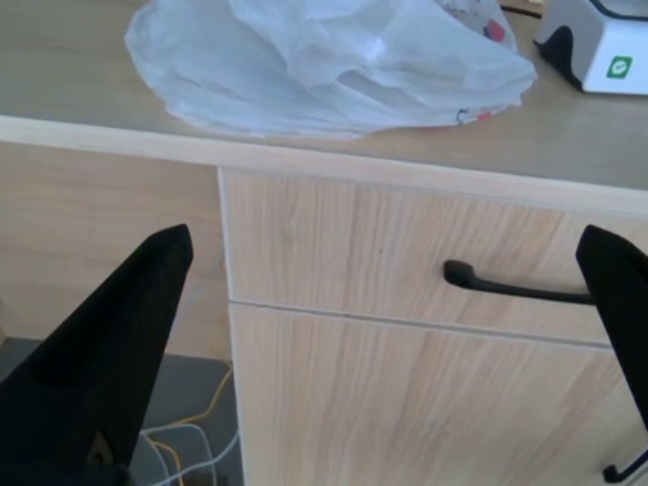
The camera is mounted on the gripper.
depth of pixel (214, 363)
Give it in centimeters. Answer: The depth is 127.1 cm.
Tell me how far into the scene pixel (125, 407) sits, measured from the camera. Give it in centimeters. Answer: It's roughly 9.0 cm from the lens.
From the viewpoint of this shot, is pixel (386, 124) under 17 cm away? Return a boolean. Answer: false
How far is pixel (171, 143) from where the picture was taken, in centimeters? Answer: Approximately 30.0 cm.
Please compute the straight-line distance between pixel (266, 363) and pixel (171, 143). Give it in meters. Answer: They're about 0.226 m apart.
